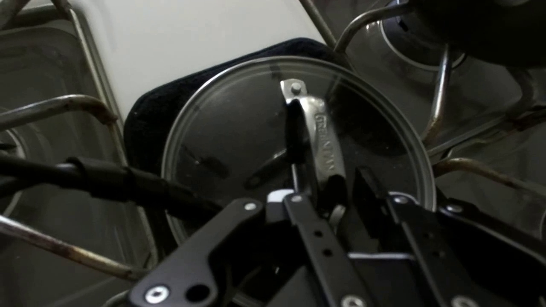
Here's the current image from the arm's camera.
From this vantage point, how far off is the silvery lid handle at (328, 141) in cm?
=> 15.8
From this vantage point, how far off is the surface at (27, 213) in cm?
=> 19.0
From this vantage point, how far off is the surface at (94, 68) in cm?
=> 21.3
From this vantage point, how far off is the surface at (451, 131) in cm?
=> 25.6
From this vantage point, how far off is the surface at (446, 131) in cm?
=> 25.7
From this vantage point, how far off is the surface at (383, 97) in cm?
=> 22.7
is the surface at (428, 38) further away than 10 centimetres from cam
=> yes
